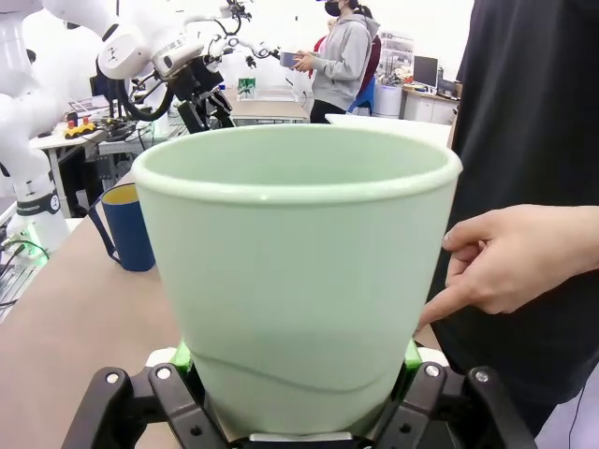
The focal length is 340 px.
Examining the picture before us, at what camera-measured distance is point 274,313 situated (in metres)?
0.065

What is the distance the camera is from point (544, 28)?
225 mm

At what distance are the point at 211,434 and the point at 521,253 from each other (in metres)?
0.228

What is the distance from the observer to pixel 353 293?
6.4 centimetres

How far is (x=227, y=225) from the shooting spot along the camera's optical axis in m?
0.056

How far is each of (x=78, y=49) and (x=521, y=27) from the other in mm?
4132

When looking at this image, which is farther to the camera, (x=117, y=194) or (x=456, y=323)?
(x=117, y=194)

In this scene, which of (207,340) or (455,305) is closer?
(207,340)

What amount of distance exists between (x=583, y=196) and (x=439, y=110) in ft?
12.952

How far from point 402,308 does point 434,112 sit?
418.2 cm

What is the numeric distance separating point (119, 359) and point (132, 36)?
53.4 cm

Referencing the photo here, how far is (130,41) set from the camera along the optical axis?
48.9cm

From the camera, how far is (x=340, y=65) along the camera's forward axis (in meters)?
1.711

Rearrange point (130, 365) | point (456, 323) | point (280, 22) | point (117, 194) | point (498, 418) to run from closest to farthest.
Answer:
1. point (498, 418)
2. point (130, 365)
3. point (456, 323)
4. point (117, 194)
5. point (280, 22)

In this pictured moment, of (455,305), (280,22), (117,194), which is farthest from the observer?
(280,22)

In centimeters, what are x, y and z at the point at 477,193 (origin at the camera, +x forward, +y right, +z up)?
(37.3, 21.7, 4.8)

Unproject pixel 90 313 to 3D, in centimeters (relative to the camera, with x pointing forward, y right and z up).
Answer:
(39.0, -28.7, -11.1)

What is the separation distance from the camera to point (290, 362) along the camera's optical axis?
0.072 metres

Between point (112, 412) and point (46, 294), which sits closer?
point (112, 412)

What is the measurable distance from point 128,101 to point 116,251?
402 millimetres

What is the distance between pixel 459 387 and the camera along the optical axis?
8.9 cm

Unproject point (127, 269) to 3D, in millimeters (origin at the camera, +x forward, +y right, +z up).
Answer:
(473, -266, -58)

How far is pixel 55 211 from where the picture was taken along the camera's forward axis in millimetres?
690
